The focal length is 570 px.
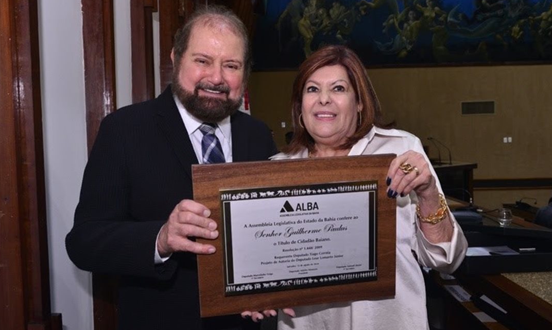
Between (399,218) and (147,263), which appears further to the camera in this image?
(399,218)

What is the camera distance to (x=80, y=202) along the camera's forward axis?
1.74 meters

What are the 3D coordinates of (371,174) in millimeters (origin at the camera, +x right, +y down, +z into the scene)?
(262, 25, 1567)

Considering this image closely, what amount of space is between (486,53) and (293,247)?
673 inches

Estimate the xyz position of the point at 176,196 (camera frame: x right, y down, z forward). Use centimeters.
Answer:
(-31, 10, 179)

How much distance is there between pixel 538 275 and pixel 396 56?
1526 centimetres

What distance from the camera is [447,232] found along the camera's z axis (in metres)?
1.78

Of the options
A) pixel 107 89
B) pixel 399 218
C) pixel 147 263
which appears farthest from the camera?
pixel 107 89

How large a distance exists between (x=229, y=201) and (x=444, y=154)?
15585mm

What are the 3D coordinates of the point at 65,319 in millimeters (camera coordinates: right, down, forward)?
(-792, 581, 2118)

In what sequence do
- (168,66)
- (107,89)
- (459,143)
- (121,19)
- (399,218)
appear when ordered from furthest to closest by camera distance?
(459,143), (168,66), (121,19), (107,89), (399,218)

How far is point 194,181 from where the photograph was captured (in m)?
1.44

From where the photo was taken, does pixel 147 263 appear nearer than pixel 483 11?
Yes

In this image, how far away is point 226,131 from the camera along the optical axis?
2.02m

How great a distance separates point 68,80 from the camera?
2135mm

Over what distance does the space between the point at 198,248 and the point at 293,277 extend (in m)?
0.29

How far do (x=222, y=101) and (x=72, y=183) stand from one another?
0.73 m

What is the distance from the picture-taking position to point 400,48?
1714 cm

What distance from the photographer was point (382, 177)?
5.17ft

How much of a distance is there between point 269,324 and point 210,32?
3674 mm

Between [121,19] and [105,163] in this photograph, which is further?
[121,19]

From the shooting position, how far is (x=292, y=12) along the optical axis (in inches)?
680

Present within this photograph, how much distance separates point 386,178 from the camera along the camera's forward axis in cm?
157
